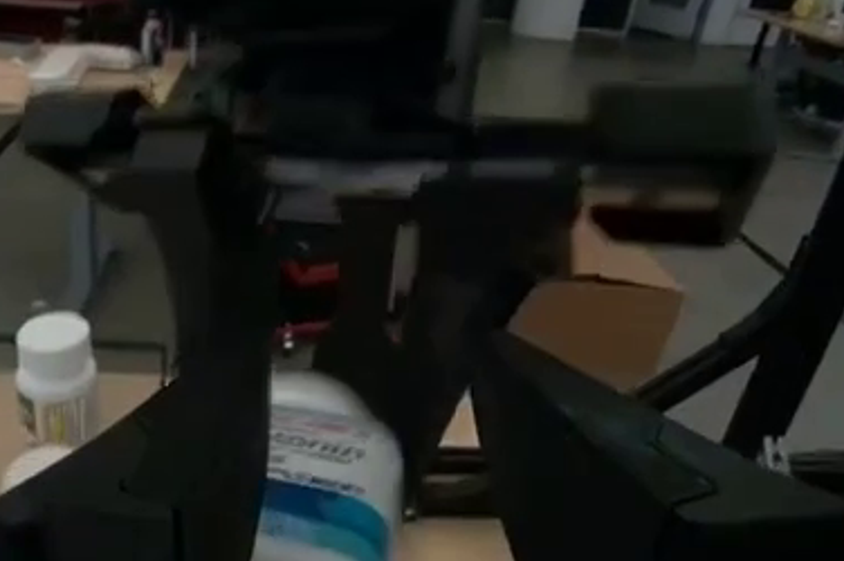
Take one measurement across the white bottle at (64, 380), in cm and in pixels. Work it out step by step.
Real span ≈ 4.7 cm
Edges: (16, 380), (95, 380)
Span in the image = 95 - 16 = 79 px
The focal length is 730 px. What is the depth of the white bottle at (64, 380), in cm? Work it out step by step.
Distance = focal length · real span / span in the image = 730 · 4.7 / 79 = 43.4 cm
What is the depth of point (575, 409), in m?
0.08
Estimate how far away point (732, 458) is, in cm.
6.8
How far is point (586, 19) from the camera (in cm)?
620.4
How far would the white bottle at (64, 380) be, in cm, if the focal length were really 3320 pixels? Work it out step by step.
Distance = focal length · real span / span in the image = 3320 · 4.7 / 79 = 197.5 cm
